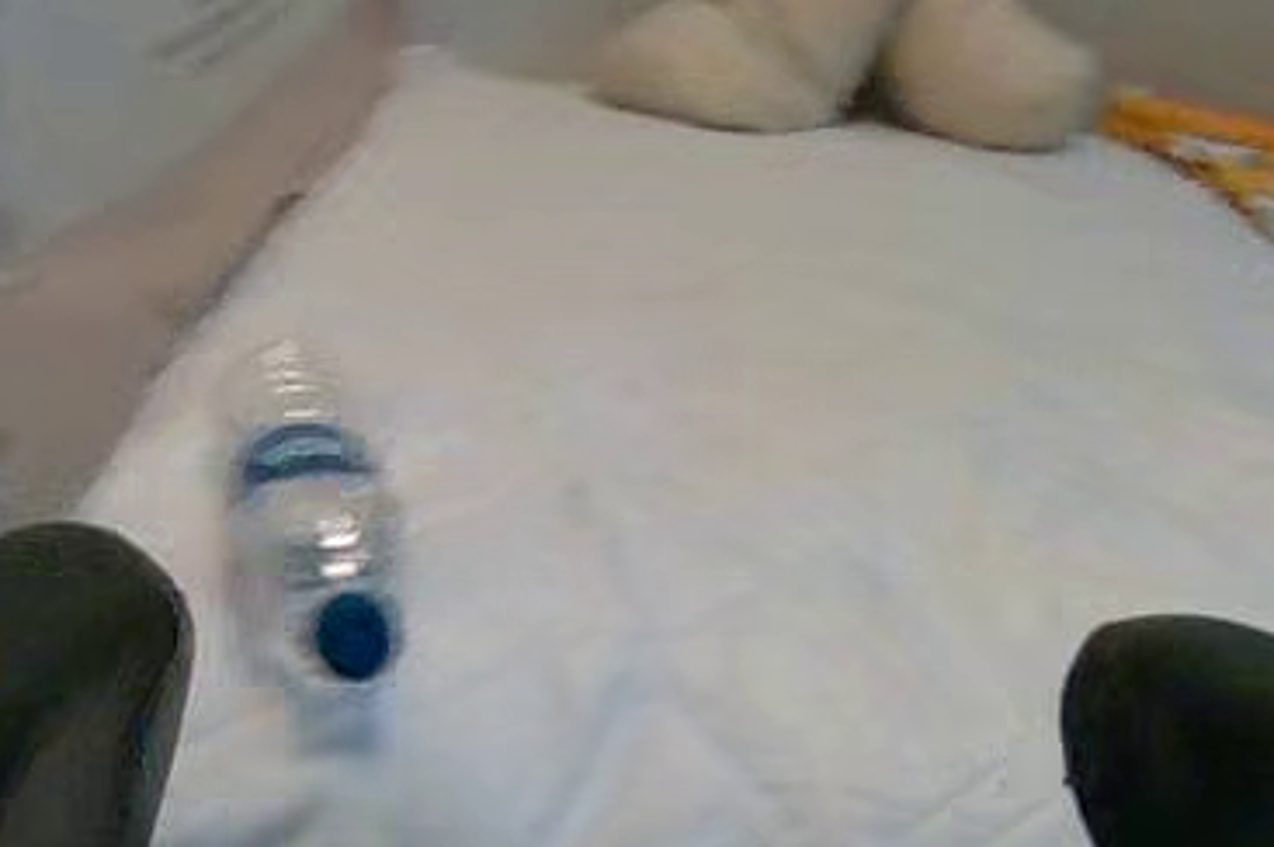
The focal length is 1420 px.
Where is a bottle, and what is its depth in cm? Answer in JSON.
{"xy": [310, 505], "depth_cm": 49.3}
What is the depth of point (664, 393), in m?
0.747
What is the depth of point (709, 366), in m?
0.783
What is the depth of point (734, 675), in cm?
52.3
